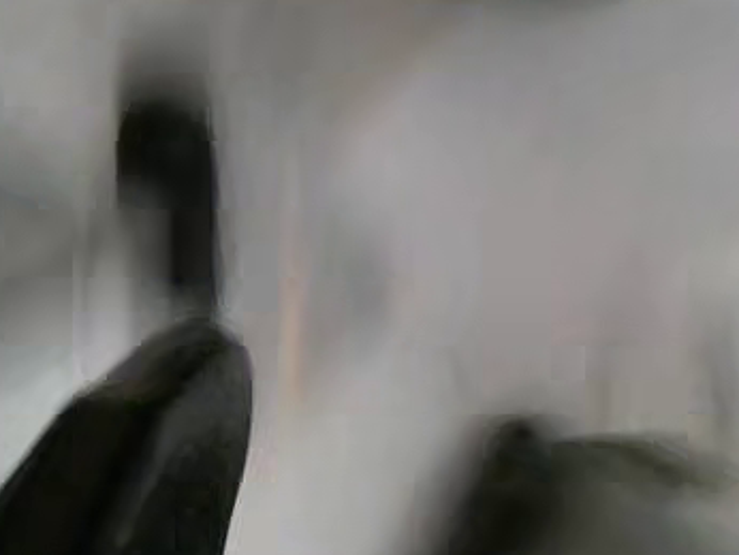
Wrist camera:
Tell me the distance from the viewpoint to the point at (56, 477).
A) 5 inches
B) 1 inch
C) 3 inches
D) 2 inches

C

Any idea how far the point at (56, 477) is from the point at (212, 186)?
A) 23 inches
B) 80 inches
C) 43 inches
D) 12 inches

A

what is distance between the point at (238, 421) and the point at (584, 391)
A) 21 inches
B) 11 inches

A

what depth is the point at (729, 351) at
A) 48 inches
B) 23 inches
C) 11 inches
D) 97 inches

B

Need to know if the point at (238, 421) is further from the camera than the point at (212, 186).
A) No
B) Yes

A

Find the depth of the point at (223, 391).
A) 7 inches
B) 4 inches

B

